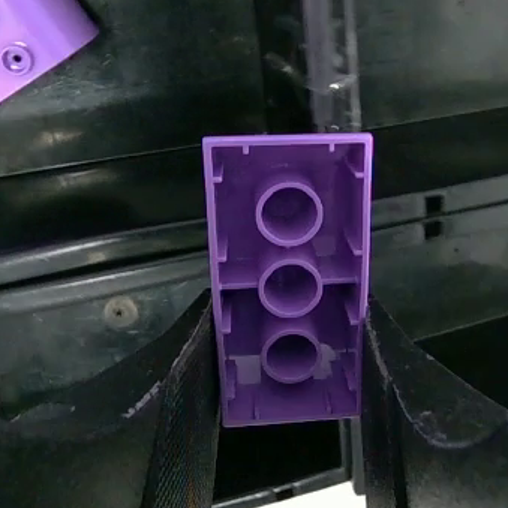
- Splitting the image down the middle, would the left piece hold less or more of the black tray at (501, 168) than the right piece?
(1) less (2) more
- (1) less
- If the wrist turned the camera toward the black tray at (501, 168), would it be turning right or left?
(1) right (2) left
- (1) right
